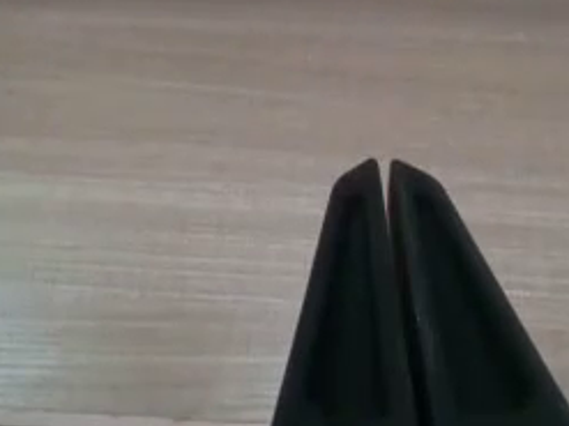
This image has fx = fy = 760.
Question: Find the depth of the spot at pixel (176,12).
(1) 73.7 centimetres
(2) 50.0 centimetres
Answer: 2

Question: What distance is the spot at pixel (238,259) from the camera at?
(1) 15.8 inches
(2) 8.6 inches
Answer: 1

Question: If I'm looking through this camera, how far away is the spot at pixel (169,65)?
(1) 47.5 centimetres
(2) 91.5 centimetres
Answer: 1

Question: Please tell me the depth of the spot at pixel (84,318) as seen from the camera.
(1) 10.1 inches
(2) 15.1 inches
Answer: 2

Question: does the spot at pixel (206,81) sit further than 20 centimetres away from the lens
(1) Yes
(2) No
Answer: 1

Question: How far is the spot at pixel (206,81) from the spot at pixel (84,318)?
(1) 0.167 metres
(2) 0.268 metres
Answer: 1

